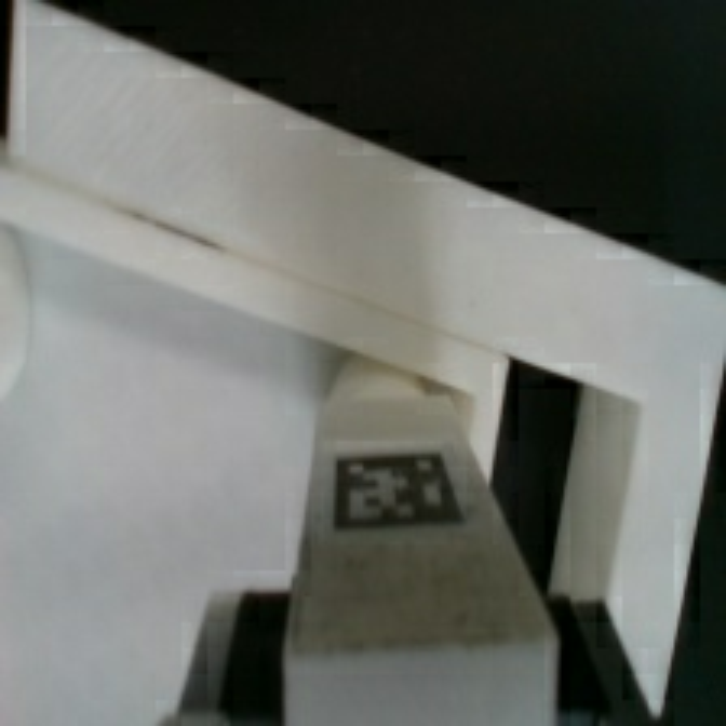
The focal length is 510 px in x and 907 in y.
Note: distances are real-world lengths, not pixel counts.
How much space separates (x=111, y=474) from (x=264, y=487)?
43mm

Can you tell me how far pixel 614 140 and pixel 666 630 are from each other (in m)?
0.075

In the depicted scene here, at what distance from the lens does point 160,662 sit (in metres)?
0.152

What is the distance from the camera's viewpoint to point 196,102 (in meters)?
0.111

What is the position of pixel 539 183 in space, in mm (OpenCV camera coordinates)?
(48, -28, 145)

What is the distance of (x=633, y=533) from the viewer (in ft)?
0.421

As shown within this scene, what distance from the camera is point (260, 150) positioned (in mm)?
113

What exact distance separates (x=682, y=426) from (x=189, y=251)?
0.120 m

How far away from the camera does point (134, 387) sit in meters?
0.143

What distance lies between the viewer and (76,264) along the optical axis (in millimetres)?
139

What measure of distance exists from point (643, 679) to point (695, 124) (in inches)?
3.42

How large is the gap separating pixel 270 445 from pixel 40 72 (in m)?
0.074

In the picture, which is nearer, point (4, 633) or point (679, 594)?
point (679, 594)

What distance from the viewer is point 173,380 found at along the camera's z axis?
143mm

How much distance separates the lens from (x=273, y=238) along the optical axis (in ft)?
0.380

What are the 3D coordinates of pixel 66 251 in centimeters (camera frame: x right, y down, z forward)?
(-8.1, -1.6, 13.9)

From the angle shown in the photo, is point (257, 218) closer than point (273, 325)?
Yes

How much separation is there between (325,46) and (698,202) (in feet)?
0.356

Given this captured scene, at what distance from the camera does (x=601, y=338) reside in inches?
4.84

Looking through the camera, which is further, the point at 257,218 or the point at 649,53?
the point at 649,53

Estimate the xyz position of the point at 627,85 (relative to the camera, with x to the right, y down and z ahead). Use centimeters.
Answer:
(7.2, -4.2, 14.3)
